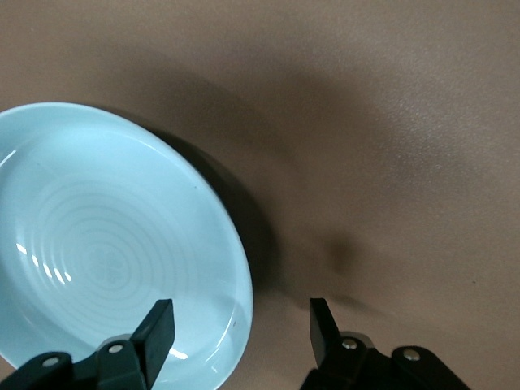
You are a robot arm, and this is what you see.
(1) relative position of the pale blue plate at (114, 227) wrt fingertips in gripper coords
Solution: left: 70 millimetres, up: 41 millimetres and forward: 15 millimetres
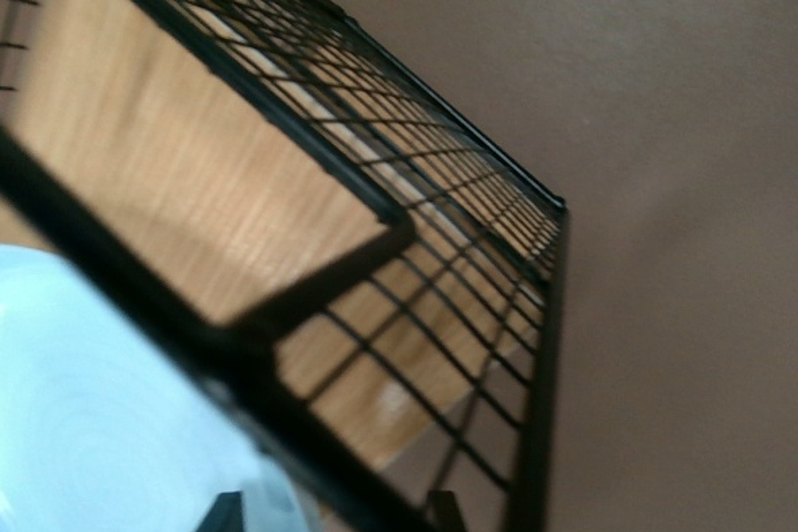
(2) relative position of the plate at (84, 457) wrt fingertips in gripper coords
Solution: left: 94 millimetres, up: 8 millimetres and forward: 28 millimetres
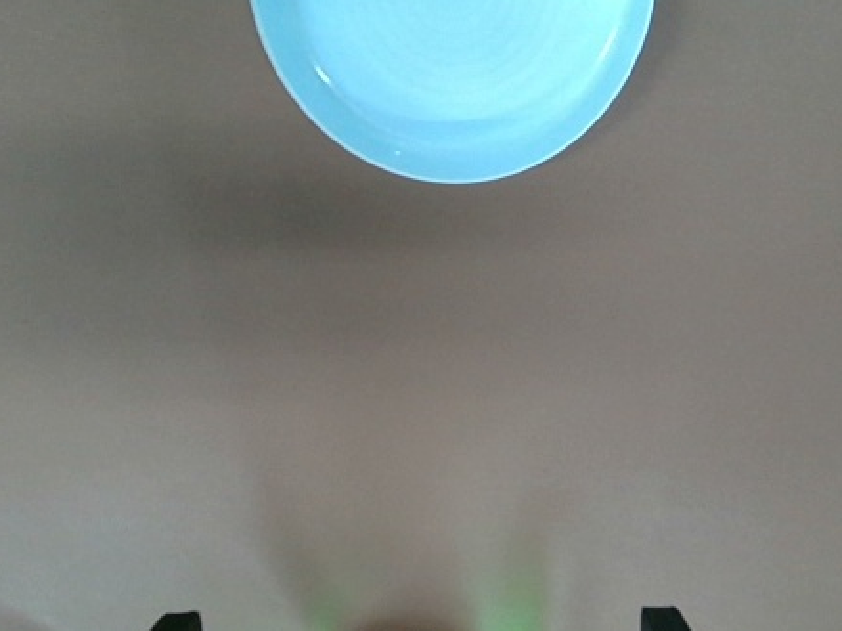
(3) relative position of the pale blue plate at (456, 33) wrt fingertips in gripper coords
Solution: right: 5 millimetres, up: 191 millimetres and forward: 219 millimetres
